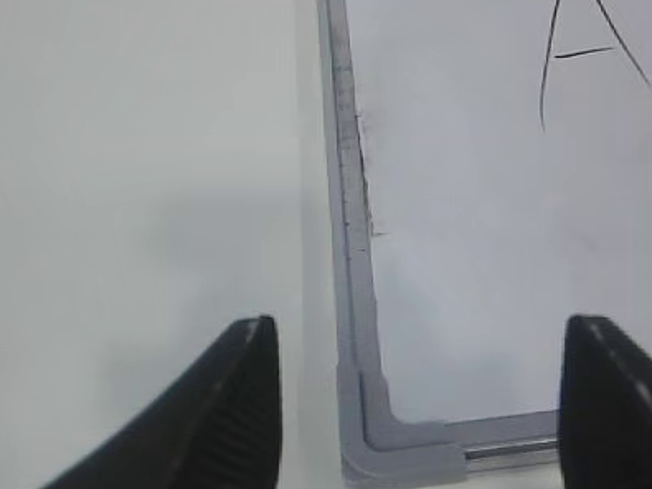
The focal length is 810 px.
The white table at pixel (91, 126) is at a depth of 18.1 inches.
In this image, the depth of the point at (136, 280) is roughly 15.6 inches.
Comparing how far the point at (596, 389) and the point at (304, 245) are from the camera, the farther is the point at (304, 245).
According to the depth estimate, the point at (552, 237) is 14.5 inches from the camera.
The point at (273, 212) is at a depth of 16.0 inches.
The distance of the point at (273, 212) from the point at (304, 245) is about 1.1 inches.
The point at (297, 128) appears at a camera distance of 17.2 inches.
